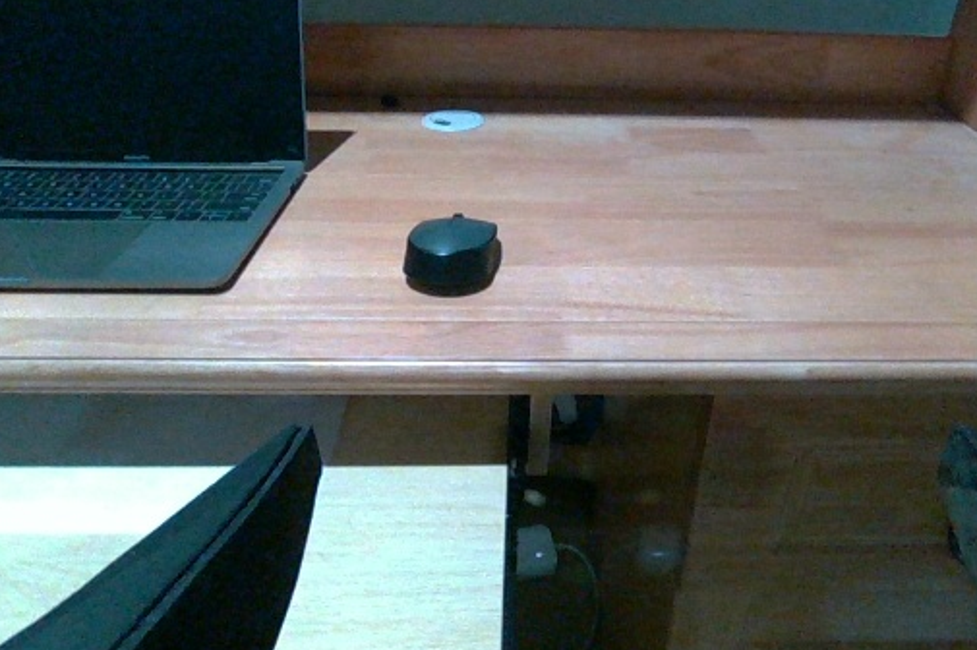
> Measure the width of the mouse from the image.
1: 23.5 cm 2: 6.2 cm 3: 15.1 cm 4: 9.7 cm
2
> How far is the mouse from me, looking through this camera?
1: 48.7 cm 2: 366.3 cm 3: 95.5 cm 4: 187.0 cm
1
